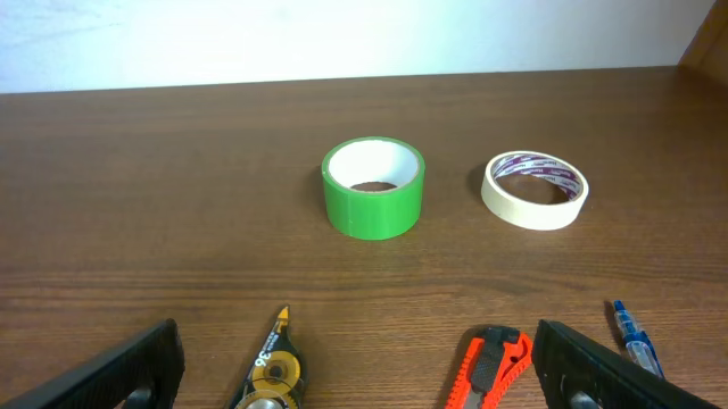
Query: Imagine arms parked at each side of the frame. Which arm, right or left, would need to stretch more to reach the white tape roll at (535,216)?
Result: left
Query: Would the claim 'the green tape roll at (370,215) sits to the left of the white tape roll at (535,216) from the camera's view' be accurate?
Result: yes
